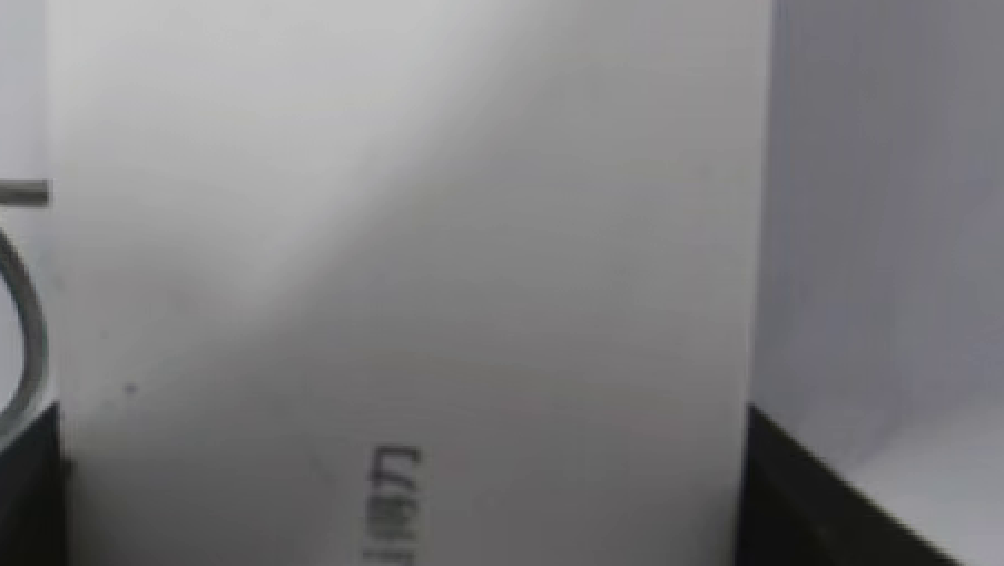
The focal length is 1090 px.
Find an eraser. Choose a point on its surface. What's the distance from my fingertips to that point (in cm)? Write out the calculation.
Where the fingertips would meet: at (393, 456), depth ≈ 12.1 cm
Eraser: at (399, 268), depth ≈ 9.3 cm
Ahead = object depth − fingertip depth = 9.3 − 12.1 = -2.8 cm
Right of the fingertips ≈ 0.1 cm
Down from the fingertips ≈ -2.2 cm
Total distance = √(ahead² + right² + down²) = √((-2.8)² + 0.1² + (-2.2)²) = 3.6 cm
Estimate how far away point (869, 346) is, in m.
0.157
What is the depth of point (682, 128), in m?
0.092
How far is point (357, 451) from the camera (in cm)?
9.6
